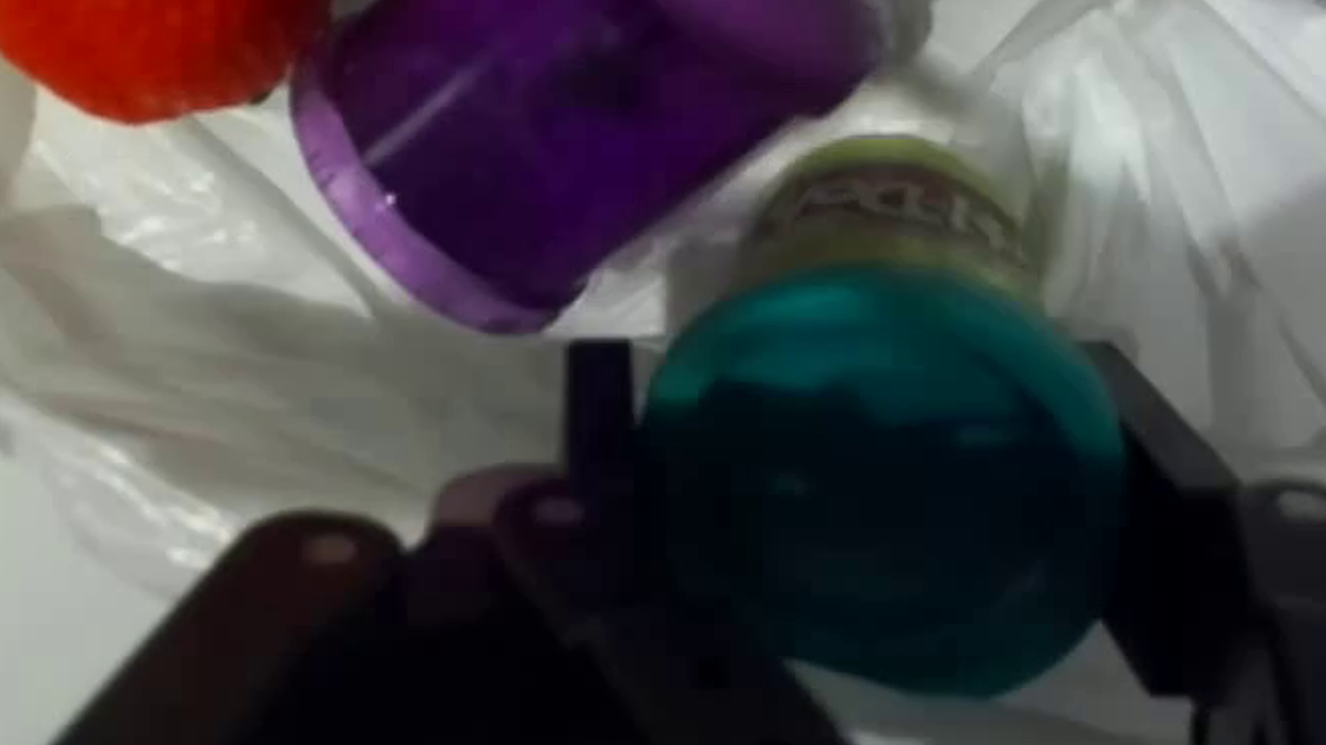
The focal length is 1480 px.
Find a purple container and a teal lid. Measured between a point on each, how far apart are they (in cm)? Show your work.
Purple container: at (644, 11), depth: about 15.4 cm
Teal lid: at (878, 424), depth: about 14.5 cm
Difference in the image plane: about 4.7 cm
Depth difference = 15.4 - 14.5 = 0.9 cm
Straight-line distance = sqrt(difference in the image plane^2 + depth difference^2) = sqrt(4.7^2 + 0.9^2) = 4.8 cm
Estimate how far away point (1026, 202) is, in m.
0.189
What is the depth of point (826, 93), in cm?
15.5
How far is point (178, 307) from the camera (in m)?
0.202
